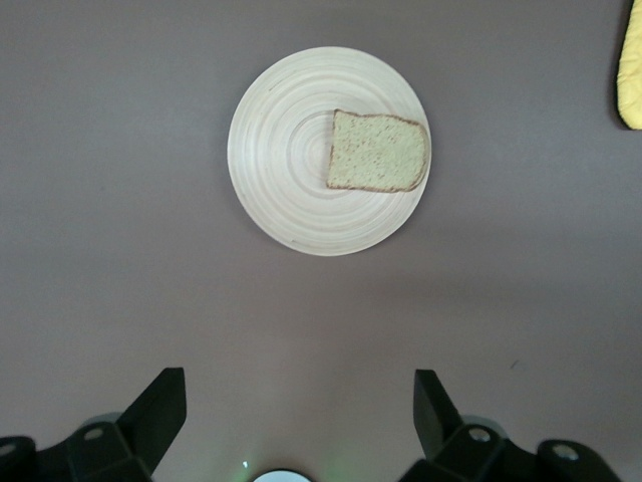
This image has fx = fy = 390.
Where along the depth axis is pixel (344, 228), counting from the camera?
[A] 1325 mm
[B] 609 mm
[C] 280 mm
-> B
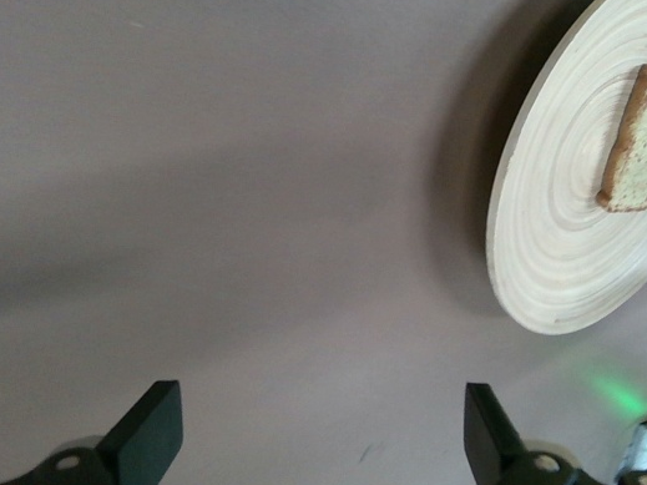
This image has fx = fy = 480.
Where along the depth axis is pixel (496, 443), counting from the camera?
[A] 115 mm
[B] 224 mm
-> A
